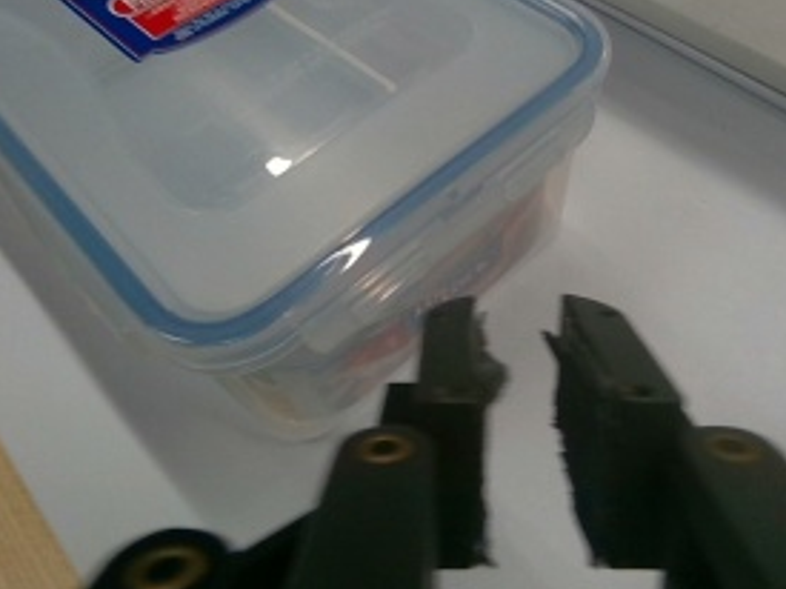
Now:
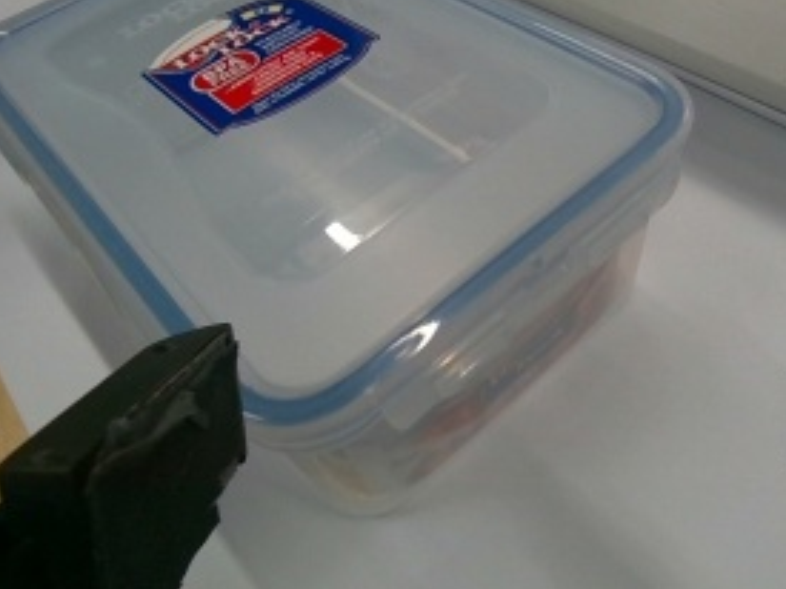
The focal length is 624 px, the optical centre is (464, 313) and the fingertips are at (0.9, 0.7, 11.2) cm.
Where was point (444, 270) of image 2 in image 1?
[364, 200]
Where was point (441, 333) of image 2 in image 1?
[357, 261]
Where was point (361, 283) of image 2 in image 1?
[282, 213]
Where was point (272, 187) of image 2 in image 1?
[197, 115]
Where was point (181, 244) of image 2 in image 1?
[102, 172]
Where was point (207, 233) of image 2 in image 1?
[129, 161]
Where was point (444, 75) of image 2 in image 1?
[374, 5]
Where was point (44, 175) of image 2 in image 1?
out of view
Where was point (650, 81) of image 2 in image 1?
[570, 18]
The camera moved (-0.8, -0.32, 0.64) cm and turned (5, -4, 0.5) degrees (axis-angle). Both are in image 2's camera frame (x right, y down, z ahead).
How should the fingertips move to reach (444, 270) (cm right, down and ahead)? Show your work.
Match in image 1: (364, 200)
Lens distortion: small
Without the rotation = (364, 200) rotated by (-5, 4, -0.5) degrees = (408, 257)
Parallax in x = 408 − 444 = -36 px
Pixels from centre = 408 − 464 = -56 px
Depth = (focal length × move right − pixels from centre × move ahead) / parallax = (624 × (-0.8) − (-56) × 0.64) / (-36) = (-499.2 − (-35.84)) / (-36) = -463.36 / (-36) = 12.9 cm
Right of the camera = (x − centre x) × depth / focal length = (444 − 464) × 12.9 / 624 = -0.4 cm
Down from the camera = (y − centre y) × depth / focal length = (270 − 313) × 12.9 / 624 = -0.9 cm
Offset = (right, down, depth) − fingertips = (-0.4, -0.9, 12.9) − (0.9, 0.7, 11.2) = (-1.3, -1.6, 1.7) cm
Would the fingertips close on that exact spot? no
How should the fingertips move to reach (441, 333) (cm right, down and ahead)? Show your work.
Match in image 1: (357, 261)
Lens distortion: small
Without the rotation = (357, 261) rotated by (-5, 4, -0.5) degrees = (401, 317)
Parallax in x = 401 − 441 = -40 px
Pixels from centre = 401 − 464 = -63 px
Depth = (focal length × move right − pixels from centre × move ahead) / parallax = (624 × (-0.8) − (-63) × 0.64) / (-40) = (-499.2 − (-40.32)) / (-40) = -458.88 / (-40) = 11.5 cm
Right of the camera = (x − centre x) × depth / focal length = (441 − 464) × 11.5 / 624 = -0.4 cm
Down from the camera = (y − centre y) × depth / focal length = (333 − 313) × 11.5 / 624 = 0.4 cm
Offset = (right, down, depth) − fingertips = (-0.4, 0.4, 11.5) − (0.9, 0.7, 11.2) = (-1.3, -0.3, 0.3) cm
Would the fingertips close on that exact spot? yes
